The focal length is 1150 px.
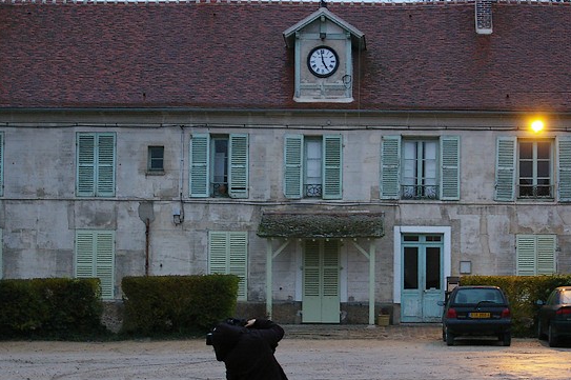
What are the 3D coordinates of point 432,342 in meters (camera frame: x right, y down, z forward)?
(3.35, 3.47, 26.03)

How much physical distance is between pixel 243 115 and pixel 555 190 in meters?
8.85

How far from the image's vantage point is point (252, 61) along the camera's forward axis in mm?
33203

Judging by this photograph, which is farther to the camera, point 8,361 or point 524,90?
point 524,90

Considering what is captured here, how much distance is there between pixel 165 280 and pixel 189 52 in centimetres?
892

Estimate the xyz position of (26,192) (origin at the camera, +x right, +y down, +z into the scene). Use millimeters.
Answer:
(-7114, 61, 32007)

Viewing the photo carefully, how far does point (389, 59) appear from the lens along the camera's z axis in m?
33.1

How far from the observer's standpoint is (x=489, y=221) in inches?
1233

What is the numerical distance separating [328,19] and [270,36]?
9.59 feet

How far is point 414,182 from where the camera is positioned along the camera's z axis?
1247 inches

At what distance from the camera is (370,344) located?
25697 millimetres

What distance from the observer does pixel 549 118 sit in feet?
104

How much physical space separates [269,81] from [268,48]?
161 centimetres

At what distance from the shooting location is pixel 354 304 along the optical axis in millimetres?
31070

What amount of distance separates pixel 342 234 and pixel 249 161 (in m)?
3.71

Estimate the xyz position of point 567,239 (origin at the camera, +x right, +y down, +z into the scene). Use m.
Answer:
(7.72, 1.35, 31.23)

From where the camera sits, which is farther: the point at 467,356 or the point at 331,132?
the point at 331,132

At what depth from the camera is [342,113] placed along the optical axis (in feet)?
103

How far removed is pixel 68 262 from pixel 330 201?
7.36 meters

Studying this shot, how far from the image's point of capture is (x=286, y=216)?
101 feet
